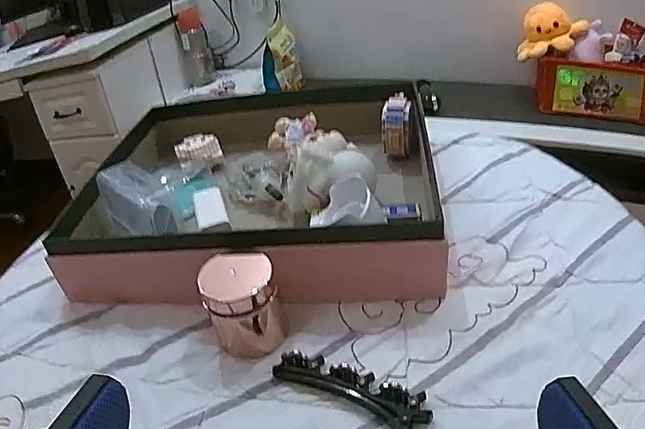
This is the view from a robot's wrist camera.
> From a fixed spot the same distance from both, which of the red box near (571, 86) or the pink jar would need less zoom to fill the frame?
The red box
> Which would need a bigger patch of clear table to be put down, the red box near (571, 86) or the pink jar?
The red box
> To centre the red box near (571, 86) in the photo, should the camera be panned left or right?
Right
